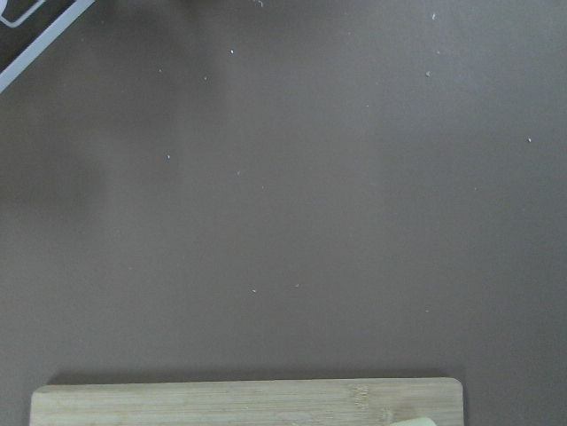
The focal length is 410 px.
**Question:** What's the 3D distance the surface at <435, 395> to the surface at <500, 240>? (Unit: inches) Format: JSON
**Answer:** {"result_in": 5.8}

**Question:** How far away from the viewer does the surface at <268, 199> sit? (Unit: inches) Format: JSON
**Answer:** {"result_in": 14.0}

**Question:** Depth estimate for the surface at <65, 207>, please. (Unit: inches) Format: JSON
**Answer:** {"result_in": 13.3}

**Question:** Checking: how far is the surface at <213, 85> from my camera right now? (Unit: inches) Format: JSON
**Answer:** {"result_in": 14.3}

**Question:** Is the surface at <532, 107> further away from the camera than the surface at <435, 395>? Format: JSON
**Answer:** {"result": true}

